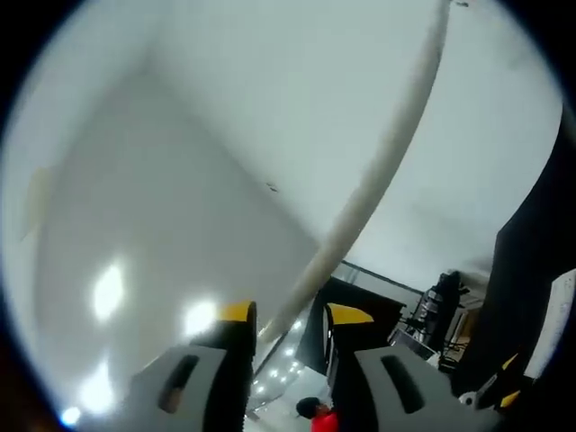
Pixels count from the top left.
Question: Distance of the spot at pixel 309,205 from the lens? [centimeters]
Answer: About 168.8 cm.

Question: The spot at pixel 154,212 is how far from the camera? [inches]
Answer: About 51.2 in.

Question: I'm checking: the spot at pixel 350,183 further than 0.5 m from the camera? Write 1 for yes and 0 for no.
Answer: 1

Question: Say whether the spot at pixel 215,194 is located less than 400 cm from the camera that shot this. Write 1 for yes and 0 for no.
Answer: 1

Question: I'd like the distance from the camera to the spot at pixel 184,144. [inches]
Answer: About 53.6 in.

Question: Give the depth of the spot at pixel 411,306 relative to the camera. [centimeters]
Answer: About 204.6 cm.

